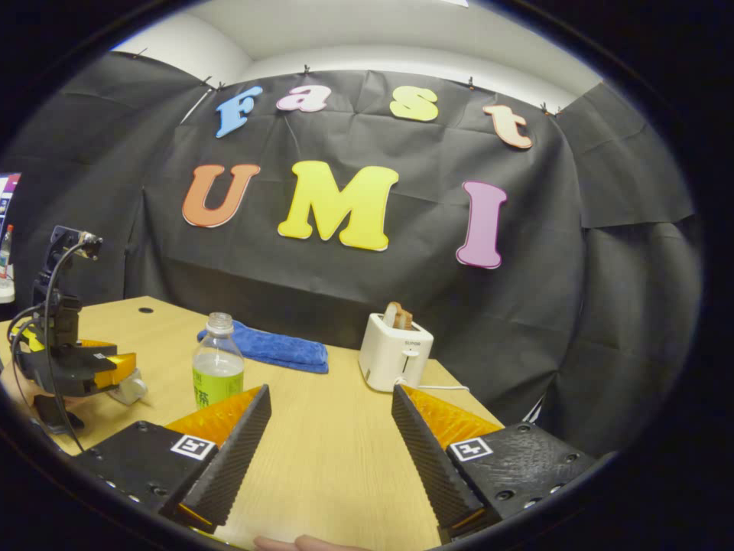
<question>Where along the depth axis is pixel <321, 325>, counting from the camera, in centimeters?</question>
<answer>Close to 77.8 cm.</answer>
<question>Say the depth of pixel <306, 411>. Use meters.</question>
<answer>The camera is 0.383 m from pixel <306, 411>.</answer>
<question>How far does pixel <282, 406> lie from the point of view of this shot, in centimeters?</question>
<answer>About 37.8 cm from the camera.</answer>
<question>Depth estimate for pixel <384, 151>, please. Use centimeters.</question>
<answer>Close to 80.3 cm.</answer>
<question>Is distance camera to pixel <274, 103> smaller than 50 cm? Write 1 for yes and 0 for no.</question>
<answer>0</answer>
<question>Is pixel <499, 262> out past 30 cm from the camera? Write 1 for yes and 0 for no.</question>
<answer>1</answer>
